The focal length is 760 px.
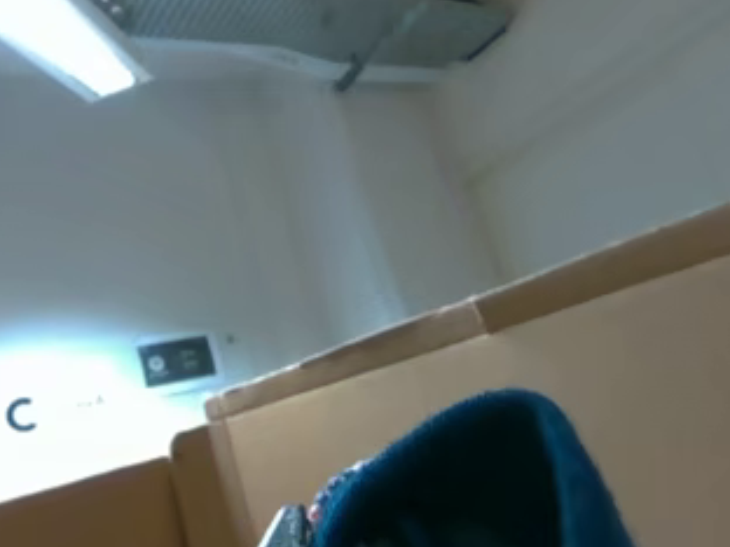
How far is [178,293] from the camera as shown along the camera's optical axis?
2.435 m

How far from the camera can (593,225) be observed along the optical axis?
252.8 cm

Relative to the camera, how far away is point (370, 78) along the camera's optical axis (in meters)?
2.783

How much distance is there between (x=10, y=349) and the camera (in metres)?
2.095

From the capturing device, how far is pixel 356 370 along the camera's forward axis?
76.1cm

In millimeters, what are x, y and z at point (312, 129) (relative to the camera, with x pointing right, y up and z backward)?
(-191, 518, -2730)

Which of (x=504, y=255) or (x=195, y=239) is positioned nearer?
(x=195, y=239)

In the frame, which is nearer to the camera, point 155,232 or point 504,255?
point 155,232

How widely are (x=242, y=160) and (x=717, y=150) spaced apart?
1572 mm

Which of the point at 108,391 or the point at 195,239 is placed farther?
the point at 195,239

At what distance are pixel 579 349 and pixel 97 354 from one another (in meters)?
1.914

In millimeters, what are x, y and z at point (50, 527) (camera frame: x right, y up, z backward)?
(-364, -294, -869)

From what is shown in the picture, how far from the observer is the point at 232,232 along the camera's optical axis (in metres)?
2.628

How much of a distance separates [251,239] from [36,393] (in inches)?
35.26

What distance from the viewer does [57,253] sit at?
2.268 metres

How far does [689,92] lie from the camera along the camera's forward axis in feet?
7.457

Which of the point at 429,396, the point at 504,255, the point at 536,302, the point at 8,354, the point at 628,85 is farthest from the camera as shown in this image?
the point at 504,255

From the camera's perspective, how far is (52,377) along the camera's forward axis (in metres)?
2.125

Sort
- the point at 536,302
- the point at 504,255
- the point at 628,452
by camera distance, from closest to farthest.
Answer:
the point at 628,452 → the point at 536,302 → the point at 504,255

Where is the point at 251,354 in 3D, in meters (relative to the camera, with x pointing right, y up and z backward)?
(-0.373, -0.265, -2.489)

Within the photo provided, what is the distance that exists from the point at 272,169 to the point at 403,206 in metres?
0.537

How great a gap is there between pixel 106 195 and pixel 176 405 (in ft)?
2.354

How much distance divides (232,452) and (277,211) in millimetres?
1880
